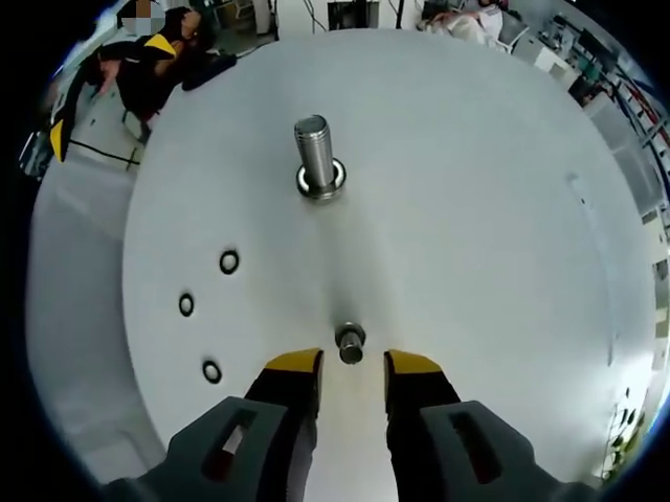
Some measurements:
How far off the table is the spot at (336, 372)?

0.0 cm

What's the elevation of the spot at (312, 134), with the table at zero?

6.4 cm

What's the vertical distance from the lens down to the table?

14.4 cm

